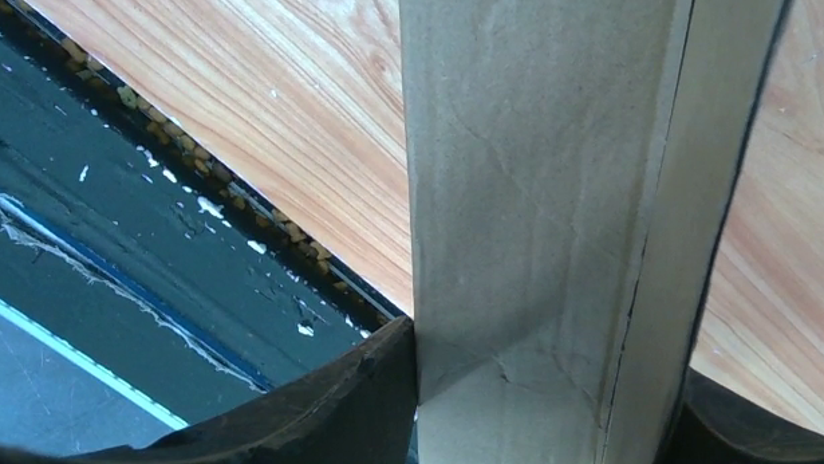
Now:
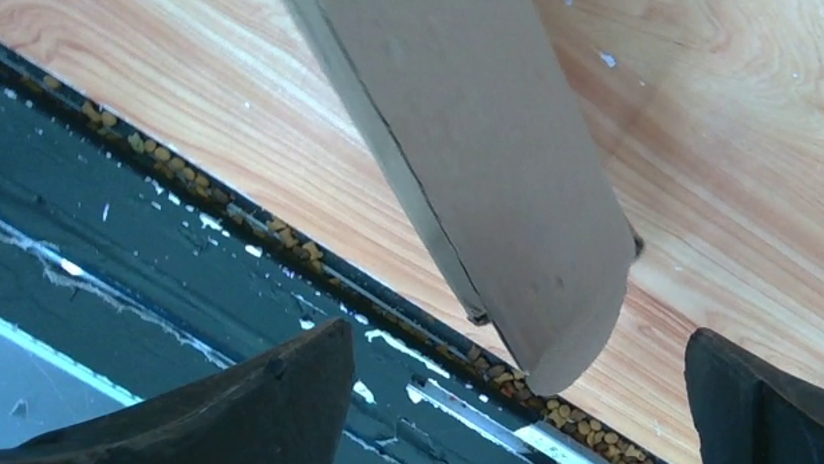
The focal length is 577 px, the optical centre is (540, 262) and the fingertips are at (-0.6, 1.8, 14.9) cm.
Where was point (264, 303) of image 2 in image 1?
[260, 300]
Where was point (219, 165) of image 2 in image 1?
[228, 151]
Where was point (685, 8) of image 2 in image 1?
[806, 101]
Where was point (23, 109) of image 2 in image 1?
out of view
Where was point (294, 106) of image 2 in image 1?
[330, 107]
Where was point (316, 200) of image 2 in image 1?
[339, 211]
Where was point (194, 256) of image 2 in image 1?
[186, 239]
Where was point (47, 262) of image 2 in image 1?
[7, 215]
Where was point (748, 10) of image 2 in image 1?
out of view
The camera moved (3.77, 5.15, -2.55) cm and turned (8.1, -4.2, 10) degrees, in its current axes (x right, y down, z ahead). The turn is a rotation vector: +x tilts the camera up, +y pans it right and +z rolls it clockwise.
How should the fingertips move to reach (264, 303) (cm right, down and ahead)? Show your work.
Match in image 1: (260, 300)
Lens distortion: small
With the camera's turn undone = (260, 300) rotated by (-8.1, 4.2, -10) degrees = (322, 425)
Shift in y = 425 - 303 = 122 px
Pixels from centre = 425 - 262 = 163 px
Depth = (focal length * move down - pixels from centre * move ahead) / shift = (577 * 5.15 - 163 * (-2.55)) / 122 = (2971.55 - (-415.65)) / 122 = 3387.2 / 122 = 27.8 cm
Right of the camera = (x - centre x) * depth / focal length = (264 - 540) * 27.8 / 577 = -13.3 cm
Down from the camera = (y - centre y) * depth / focal length = (303 - 262) * 27.8 / 577 = 2.0 cm
Offset = (right, down, depth) - fingertips = (-13.3, 2.0, 27.8) - (-0.6, 1.8, 14.9) = (-12.7, 0.2, 12.9) cm
Between the fingers? no
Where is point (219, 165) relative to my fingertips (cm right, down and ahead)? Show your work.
Match in image 1: (228, 151)
Lens distortion: small
With the camera's turn undone = (228, 151) rotated by (-8.1, 4.2, -10) degrees = (277, 285)
Shift in y = 285 - 165 = 120 px
Pixels from centre = 285 - 262 = 23 px
Depth = (focal length * move down - pixels from centre * move ahead) / shift = (577 * 5.15 - 23 * (-2.55)) / 120 = (2971.55 - (-58.65)) / 120 = 3030.2 / 120 = 25.3 cm
Right of the camera ≈ -14.3 cm
Down from the camera ≈ -4.3 cm
Offset = (right, down, depth) - fingertips = (-14.3, -4.3, 25.3) - (-0.6, 1.8, 14.9) = (-13.7, -6.1, 10.4) cm
Between the fingers? no
